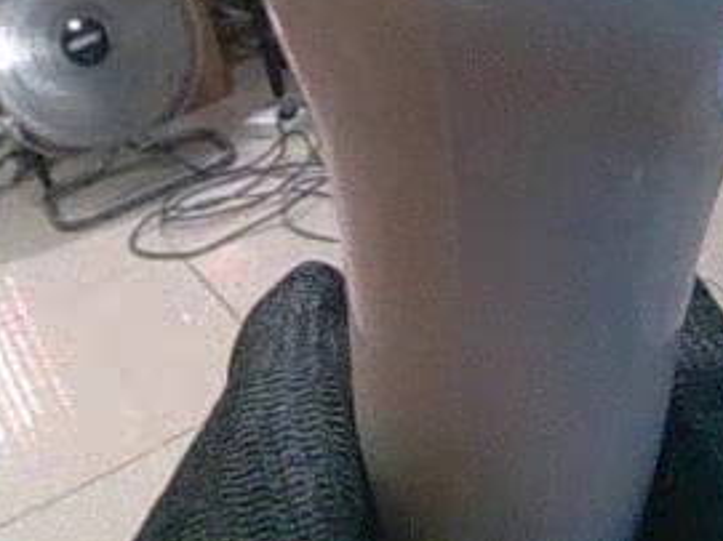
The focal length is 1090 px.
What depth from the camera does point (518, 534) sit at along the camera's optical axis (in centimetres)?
6.6

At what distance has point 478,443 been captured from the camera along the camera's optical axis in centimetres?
6.2

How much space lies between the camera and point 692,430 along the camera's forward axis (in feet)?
0.22

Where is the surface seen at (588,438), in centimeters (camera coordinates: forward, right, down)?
(6.2, 1.3, 1.0)

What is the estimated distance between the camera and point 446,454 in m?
0.06

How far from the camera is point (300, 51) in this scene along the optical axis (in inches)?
2.30

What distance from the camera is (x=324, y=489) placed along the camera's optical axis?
62 mm

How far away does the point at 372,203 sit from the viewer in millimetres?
58

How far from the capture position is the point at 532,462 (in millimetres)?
62

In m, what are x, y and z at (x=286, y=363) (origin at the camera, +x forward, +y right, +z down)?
(0.070, -0.005, 0.006)

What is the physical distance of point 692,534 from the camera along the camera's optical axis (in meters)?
0.06

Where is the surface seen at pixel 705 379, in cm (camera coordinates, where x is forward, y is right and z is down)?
(7.0, 2.2, 0.7)
